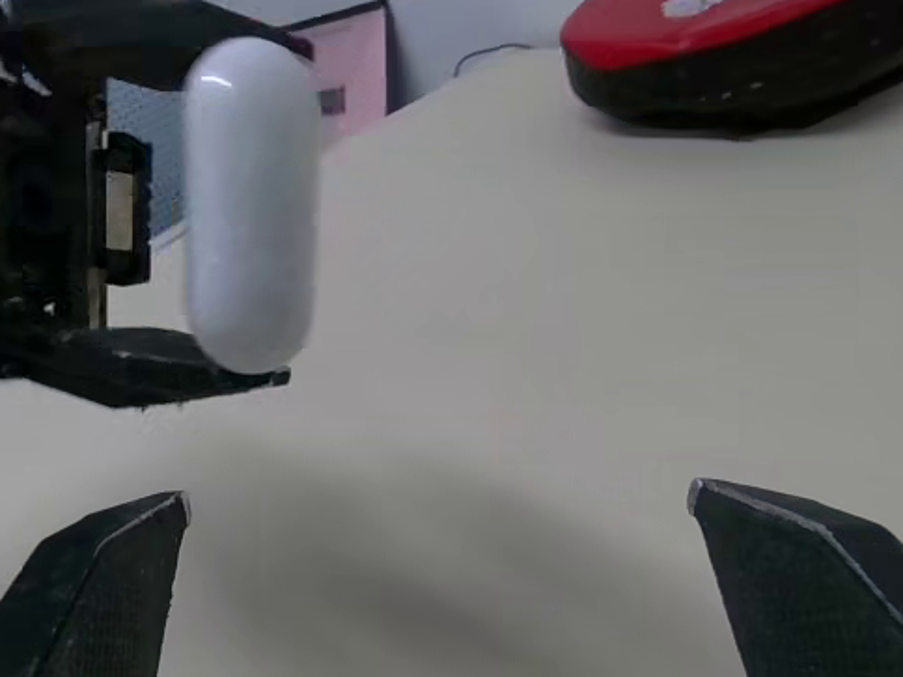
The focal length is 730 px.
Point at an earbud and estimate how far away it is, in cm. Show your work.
Position in the image: (250, 118)
Edges: (187, 207), (316, 207)
Apparent span = 316 - 187 = 129 px
Physical span ≈ 2.1 cm
Depth = focal length * physical span / apparent span = 730 * 2.1 / 129 = 11.9 cm
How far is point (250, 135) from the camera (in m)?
0.110
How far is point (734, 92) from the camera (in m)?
0.444
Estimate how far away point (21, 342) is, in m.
0.161
